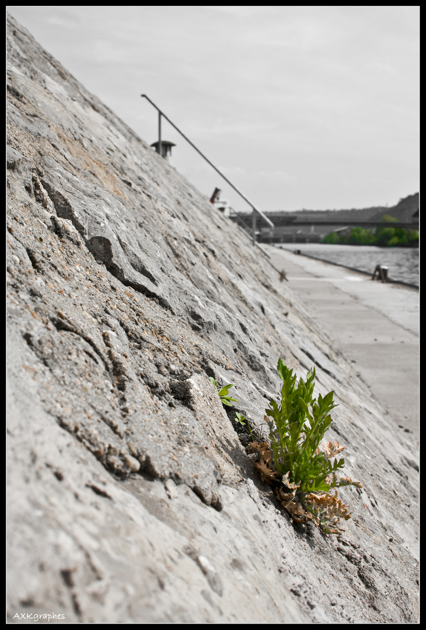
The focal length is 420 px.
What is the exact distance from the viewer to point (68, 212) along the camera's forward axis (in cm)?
271

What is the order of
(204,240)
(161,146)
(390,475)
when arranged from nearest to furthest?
(390,475) → (204,240) → (161,146)

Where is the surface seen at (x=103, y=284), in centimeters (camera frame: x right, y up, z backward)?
(-65, 18, -252)

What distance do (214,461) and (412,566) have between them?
1.57 meters

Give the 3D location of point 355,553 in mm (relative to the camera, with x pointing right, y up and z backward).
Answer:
(760, -1275, -2252)

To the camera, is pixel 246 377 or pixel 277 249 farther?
pixel 277 249

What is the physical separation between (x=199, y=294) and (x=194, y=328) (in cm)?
49

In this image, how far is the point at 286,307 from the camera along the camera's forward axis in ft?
22.3

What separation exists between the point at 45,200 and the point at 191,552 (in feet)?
7.03

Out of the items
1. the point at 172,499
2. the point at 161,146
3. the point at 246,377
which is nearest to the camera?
the point at 172,499

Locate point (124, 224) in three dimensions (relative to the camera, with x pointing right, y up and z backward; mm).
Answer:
(-674, 685, -3205)

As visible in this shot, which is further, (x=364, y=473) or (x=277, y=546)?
(x=364, y=473)

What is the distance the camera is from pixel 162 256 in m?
3.48

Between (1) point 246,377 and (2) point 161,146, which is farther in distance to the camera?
(2) point 161,146

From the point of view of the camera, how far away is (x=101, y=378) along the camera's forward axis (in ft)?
6.17

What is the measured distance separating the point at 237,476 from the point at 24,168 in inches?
86.9

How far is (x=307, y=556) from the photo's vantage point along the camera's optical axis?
2018 mm

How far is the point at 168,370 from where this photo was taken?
2.34 metres

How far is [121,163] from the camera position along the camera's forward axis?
4.75 metres

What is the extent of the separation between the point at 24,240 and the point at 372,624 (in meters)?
2.46

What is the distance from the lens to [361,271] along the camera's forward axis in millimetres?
25391

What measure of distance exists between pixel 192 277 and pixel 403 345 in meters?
7.45

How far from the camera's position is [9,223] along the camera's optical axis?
7.14 feet
